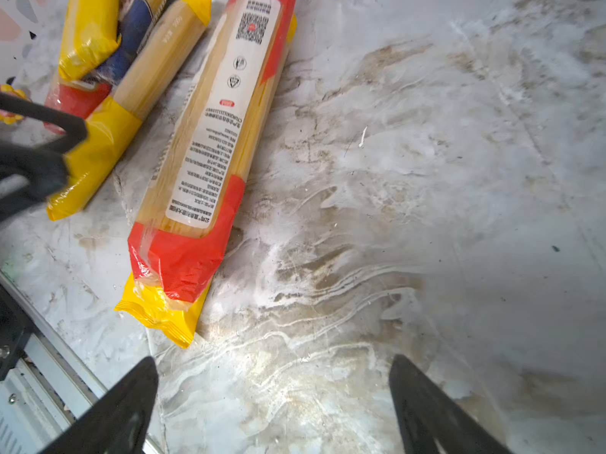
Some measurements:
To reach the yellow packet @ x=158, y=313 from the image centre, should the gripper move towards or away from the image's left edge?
towards
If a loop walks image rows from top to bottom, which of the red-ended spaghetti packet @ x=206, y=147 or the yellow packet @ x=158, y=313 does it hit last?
the yellow packet
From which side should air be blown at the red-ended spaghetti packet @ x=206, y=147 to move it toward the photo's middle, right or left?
left
